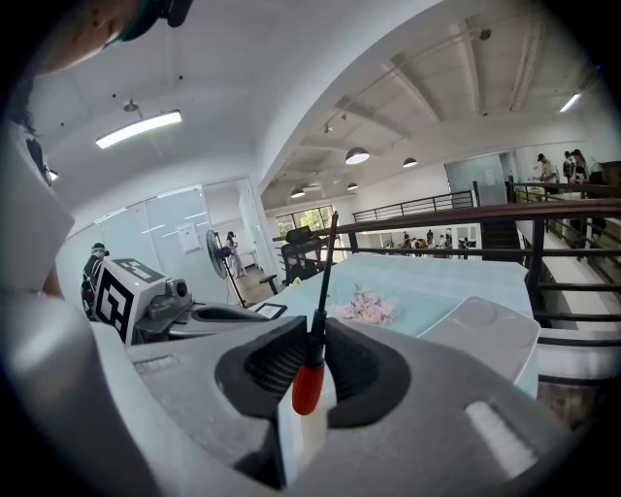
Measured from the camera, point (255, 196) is 2.74 m away.
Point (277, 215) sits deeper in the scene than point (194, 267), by 3.17 m.
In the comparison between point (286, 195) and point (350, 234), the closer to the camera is point (350, 234).
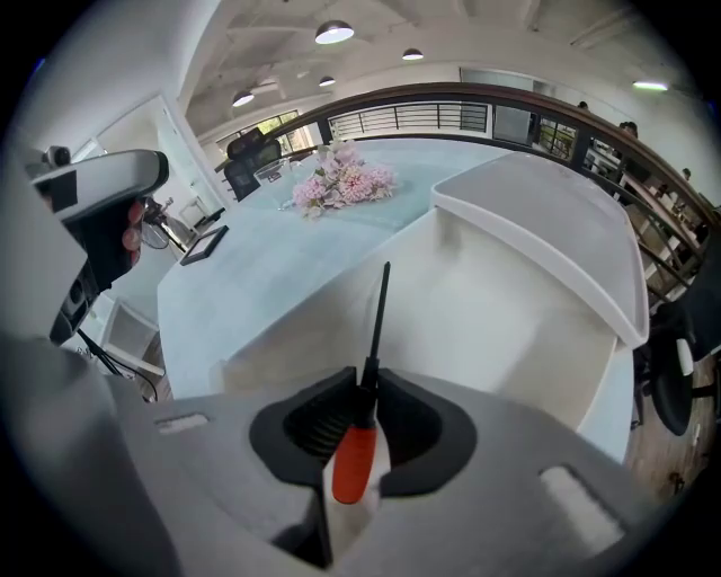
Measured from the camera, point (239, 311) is 0.22 m away.
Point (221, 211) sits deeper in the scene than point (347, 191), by 0.63 m.
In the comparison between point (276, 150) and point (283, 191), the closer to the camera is point (283, 191).
